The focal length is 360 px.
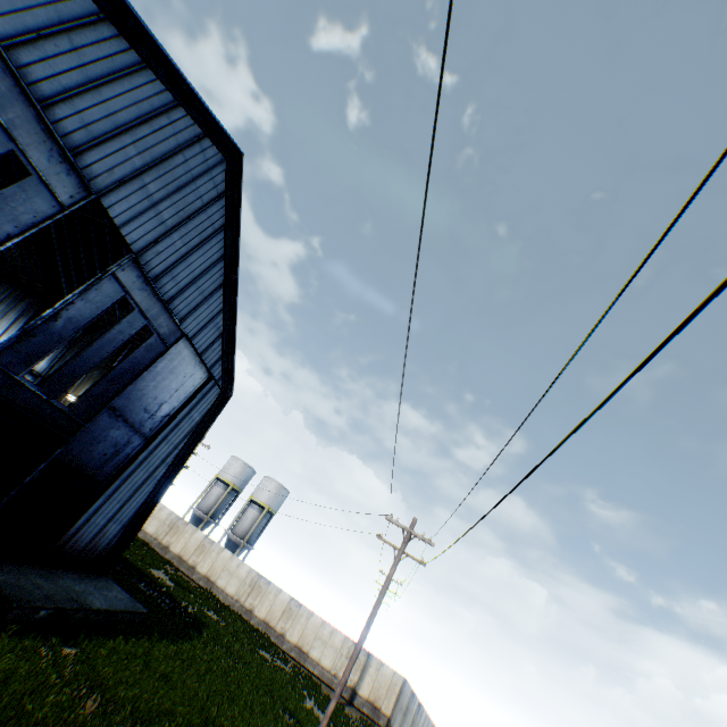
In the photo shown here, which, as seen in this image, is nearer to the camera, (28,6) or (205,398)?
(28,6)

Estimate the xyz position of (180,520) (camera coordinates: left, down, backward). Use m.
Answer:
(19.60, 16.81, -38.84)

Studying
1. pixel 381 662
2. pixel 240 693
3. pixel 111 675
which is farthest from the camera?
pixel 381 662

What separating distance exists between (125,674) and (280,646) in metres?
25.7

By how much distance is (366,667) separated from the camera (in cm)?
3158

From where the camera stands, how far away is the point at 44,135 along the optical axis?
10078mm

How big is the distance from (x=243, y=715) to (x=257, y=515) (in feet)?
105

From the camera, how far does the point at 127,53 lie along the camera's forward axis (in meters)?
11.1

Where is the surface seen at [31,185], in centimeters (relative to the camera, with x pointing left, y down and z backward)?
(936, -501, -1024)

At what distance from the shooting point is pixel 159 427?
18.5m

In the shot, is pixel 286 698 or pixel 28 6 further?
pixel 286 698

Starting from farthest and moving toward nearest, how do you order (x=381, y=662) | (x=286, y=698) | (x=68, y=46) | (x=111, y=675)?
(x=381, y=662) → (x=286, y=698) → (x=111, y=675) → (x=68, y=46)

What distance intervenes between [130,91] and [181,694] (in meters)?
21.2

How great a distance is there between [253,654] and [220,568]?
14.0m

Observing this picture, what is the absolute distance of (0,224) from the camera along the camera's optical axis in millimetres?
9992

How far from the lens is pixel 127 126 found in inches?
469

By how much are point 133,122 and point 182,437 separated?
15.0 meters

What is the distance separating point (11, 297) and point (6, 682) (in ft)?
97.8

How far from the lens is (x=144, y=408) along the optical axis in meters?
17.2

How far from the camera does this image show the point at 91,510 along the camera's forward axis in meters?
16.8

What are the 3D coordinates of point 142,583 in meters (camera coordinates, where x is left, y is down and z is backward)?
(14.97, 14.89, -24.62)

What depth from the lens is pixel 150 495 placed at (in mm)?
19766
